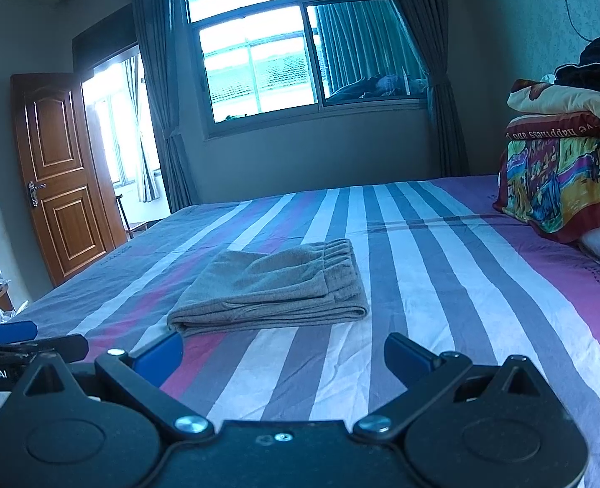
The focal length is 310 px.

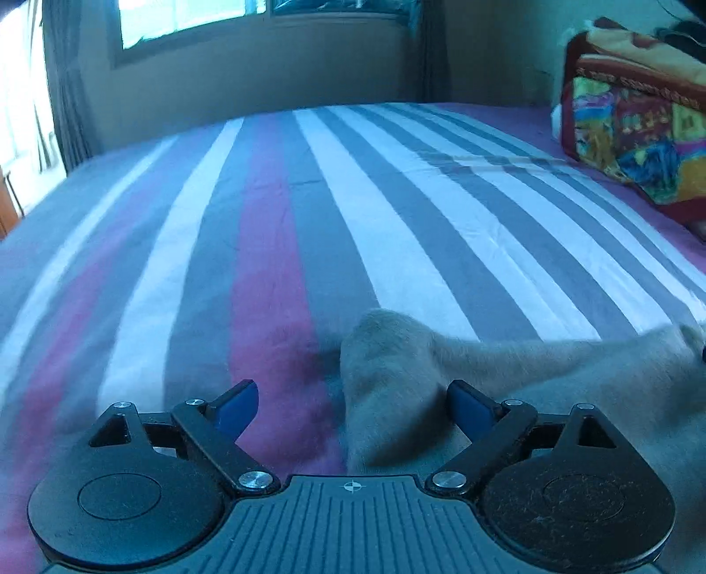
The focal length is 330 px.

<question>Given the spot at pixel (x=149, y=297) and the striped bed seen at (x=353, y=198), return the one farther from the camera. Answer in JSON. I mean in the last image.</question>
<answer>{"answer": "striped bed seen at (x=353, y=198)"}</answer>
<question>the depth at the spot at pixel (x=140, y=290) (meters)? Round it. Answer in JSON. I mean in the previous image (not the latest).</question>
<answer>{"answer_m": 0.6}</answer>
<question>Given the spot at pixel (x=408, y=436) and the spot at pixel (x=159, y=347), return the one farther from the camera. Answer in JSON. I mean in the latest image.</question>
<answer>{"answer": "spot at pixel (x=159, y=347)"}</answer>
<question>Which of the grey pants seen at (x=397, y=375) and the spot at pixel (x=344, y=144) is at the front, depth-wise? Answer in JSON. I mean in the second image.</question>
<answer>{"answer": "grey pants seen at (x=397, y=375)"}</answer>
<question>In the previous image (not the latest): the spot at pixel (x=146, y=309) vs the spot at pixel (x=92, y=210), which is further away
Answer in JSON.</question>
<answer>{"answer": "spot at pixel (x=92, y=210)"}</answer>
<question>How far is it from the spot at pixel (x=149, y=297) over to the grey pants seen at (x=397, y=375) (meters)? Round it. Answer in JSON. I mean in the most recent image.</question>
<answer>{"answer_m": 0.2}</answer>
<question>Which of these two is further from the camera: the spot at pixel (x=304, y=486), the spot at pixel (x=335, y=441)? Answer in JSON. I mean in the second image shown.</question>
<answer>{"answer": "spot at pixel (x=335, y=441)"}</answer>
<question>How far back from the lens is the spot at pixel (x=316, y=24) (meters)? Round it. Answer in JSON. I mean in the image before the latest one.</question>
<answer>{"answer_m": 1.9}</answer>
